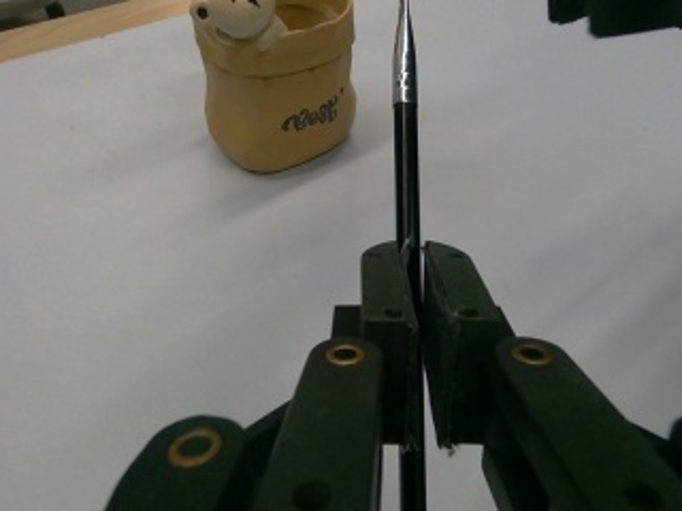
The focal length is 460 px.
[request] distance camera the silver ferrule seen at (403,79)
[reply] 98 mm.
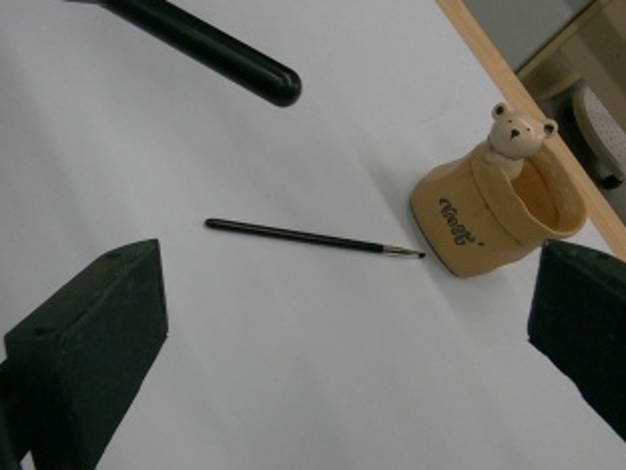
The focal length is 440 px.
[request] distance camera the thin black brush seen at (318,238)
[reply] 266 mm.
